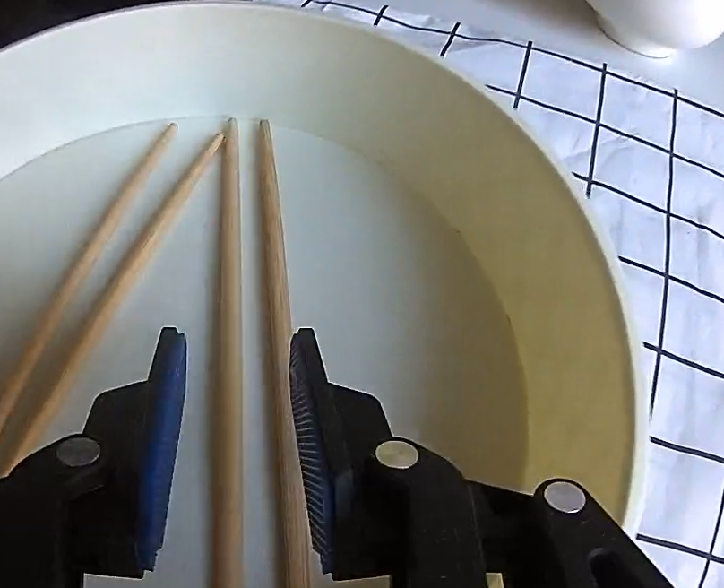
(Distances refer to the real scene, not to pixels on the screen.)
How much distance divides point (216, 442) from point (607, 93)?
0.867 feet

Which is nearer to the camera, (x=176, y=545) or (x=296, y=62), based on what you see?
(x=176, y=545)

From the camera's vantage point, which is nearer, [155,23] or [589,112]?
[155,23]

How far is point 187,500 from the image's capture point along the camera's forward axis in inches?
6.08

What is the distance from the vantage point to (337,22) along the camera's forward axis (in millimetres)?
184

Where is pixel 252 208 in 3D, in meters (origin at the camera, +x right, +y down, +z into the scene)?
(-0.042, -0.033, 0.208)

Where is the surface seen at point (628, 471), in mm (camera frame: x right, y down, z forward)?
(62, 41, 110)

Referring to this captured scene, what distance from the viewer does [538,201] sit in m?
0.161

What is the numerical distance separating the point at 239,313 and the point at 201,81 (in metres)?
0.106

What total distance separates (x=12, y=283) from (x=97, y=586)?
123 millimetres

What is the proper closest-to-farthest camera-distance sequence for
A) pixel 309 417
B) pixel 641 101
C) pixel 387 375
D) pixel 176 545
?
pixel 309 417, pixel 176 545, pixel 387 375, pixel 641 101

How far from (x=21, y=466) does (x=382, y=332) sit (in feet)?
0.435

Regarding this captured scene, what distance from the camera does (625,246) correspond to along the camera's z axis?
0.238 metres

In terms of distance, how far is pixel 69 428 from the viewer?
160 mm

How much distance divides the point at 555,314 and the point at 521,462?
1.87 inches

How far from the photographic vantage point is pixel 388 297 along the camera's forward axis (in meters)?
0.194

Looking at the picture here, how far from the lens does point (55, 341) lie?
0.174 m

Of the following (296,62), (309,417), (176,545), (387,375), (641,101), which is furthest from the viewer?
(641,101)

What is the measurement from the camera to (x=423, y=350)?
18.5cm

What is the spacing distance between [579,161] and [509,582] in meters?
0.230

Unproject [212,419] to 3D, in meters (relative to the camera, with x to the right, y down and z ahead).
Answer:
(-0.046, 0.041, 0.167)

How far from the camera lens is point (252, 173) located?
216 millimetres
